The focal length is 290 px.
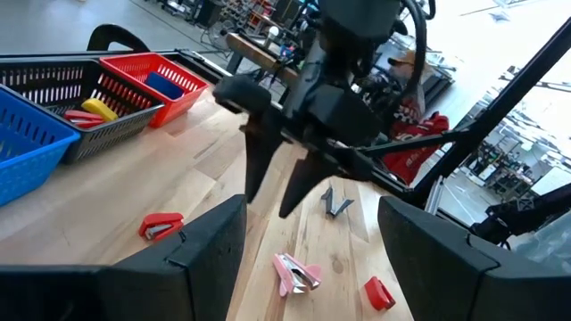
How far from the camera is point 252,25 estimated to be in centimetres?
364.1

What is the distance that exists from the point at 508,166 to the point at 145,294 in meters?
4.154

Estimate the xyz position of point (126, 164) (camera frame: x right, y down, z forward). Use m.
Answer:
(-0.188, 0.001, 0.334)

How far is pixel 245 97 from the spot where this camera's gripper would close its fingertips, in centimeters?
16.8

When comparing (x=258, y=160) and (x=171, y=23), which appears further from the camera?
(x=171, y=23)

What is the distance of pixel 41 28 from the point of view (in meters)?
2.196

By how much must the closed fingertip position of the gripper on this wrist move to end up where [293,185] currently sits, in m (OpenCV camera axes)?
(-0.003, 0.006, 0.215)

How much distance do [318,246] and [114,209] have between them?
257 mm

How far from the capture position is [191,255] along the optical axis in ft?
0.207

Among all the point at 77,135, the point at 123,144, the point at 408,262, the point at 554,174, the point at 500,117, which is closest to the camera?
the point at 408,262

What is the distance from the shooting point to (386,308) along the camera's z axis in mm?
366

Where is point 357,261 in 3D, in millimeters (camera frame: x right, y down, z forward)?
(103, 145, 427)

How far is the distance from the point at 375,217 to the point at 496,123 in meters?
0.393

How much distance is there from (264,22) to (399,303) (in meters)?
3.754

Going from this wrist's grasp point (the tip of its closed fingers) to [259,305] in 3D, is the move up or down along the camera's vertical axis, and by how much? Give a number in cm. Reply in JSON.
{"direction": "down", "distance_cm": 11.6}

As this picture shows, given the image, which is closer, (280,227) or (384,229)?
(384,229)

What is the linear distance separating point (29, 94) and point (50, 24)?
2.803 meters

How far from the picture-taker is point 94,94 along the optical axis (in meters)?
0.384

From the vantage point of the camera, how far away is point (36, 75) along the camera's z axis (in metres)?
0.303

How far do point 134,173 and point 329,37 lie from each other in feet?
0.844

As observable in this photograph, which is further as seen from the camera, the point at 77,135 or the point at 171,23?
the point at 171,23

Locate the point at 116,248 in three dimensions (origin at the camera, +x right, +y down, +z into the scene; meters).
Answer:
(-0.146, 0.072, 0.244)

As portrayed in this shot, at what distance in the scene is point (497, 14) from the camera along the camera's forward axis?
3452 mm

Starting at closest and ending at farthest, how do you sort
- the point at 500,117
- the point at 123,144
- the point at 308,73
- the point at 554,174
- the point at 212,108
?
the point at 308,73 < the point at 123,144 < the point at 212,108 < the point at 500,117 < the point at 554,174

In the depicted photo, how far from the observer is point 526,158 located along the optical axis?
3.217m

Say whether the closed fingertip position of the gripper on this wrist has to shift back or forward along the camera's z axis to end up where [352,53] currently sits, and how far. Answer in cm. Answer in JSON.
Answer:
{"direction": "forward", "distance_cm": 15.5}

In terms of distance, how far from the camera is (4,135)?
0.251 m
